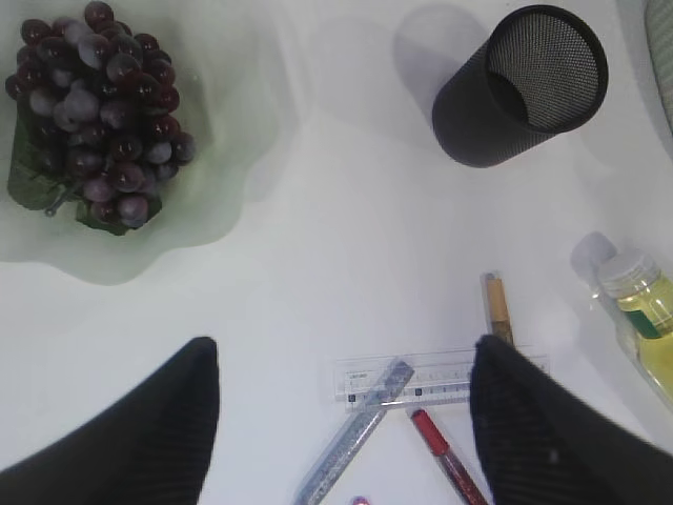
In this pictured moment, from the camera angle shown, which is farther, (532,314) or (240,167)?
(532,314)

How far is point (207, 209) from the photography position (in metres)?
0.353

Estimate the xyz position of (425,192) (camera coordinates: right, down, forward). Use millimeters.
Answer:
(70, -34, 411)

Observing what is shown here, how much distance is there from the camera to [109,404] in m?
0.357

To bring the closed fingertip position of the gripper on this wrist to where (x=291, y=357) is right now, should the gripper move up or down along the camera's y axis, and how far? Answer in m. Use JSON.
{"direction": "down", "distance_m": 0.058}

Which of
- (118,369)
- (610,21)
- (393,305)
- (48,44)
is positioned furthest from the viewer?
(610,21)

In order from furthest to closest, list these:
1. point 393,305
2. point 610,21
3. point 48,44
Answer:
point 610,21 → point 393,305 → point 48,44

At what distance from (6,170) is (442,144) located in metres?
0.308

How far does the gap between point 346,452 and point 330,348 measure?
7.3cm

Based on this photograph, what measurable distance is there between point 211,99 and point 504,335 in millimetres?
283

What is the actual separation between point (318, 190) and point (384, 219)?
56mm

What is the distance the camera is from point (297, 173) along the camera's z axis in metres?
0.395

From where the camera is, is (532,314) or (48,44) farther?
(532,314)

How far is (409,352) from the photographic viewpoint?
1.295 feet

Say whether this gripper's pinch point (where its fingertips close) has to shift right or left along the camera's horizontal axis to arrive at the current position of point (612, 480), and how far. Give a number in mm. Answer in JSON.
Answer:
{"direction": "right", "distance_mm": 33}

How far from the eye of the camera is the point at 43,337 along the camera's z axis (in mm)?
355

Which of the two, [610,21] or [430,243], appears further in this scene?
[610,21]

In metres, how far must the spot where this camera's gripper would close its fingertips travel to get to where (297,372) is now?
0.270

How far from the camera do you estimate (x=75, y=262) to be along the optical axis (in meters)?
0.317

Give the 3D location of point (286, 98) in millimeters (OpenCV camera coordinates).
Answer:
(-39, -106, 400)

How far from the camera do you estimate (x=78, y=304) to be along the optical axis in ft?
1.184

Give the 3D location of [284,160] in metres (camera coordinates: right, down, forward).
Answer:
(-0.040, -0.057, 0.395)

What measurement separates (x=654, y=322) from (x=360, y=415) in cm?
22.9

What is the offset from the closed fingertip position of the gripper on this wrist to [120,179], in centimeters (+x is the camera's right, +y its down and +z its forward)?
(-13.2, -6.5, 19.2)

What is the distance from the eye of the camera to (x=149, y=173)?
339 mm

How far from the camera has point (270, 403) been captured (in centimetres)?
37.4

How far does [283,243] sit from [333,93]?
4.93 inches
